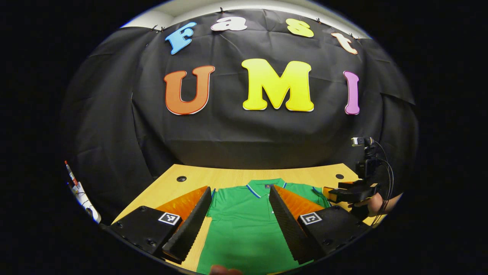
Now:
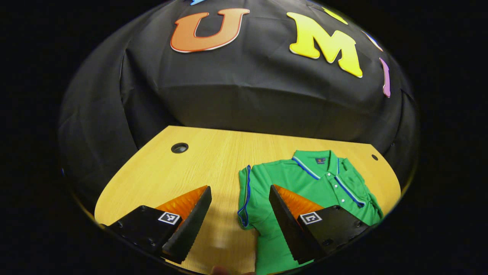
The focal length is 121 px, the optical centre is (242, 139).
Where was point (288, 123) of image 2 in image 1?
[249, 161]
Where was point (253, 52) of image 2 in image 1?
[218, 117]
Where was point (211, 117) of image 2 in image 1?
[200, 160]
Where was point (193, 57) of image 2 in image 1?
[183, 118]
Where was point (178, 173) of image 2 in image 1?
[180, 192]
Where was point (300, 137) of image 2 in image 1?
[262, 169]
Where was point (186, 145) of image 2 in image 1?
[185, 177]
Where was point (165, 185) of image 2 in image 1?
[173, 197]
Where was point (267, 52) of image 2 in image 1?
[227, 115]
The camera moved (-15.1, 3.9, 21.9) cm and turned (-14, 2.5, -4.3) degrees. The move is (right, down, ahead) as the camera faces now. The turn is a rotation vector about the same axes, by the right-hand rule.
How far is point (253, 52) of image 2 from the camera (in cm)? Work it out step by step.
Match in image 1: (218, 117)
Lens distortion: too large to triangulate
Depth by eye ≈ 27.3 cm
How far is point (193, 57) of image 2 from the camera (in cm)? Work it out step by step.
Match in image 1: (183, 118)
Lens distortion: too large to triangulate
Depth by eye ≈ 27.9 cm
